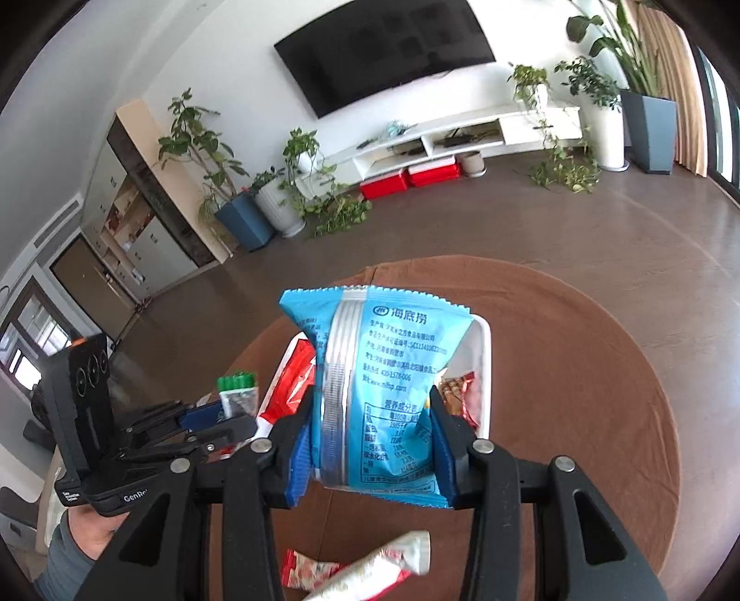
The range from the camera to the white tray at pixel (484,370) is 25.2 centimeters.
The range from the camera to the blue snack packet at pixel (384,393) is 8.7 centimeters.
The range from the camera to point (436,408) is 9.0 centimeters.
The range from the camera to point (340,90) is 150.4 centimeters.
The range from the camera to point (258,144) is 191.6 centimeters.
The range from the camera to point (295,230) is 225.2 centimeters.
